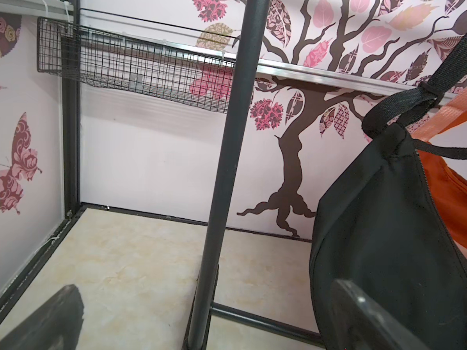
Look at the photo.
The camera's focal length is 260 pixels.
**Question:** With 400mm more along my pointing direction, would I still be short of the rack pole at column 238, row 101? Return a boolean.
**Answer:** False

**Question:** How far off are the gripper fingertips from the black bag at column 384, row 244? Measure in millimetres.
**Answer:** 281mm

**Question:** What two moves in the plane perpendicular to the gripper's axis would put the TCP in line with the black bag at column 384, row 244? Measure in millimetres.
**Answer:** 199mm right, then 126mm down

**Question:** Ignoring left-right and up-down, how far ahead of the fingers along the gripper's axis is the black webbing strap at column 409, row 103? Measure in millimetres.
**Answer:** 217mm

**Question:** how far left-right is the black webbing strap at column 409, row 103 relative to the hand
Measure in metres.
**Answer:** 0.227m right

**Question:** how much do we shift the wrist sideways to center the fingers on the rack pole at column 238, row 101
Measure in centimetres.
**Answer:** 3.5cm right

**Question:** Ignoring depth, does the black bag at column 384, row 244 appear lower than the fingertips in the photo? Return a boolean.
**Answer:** False

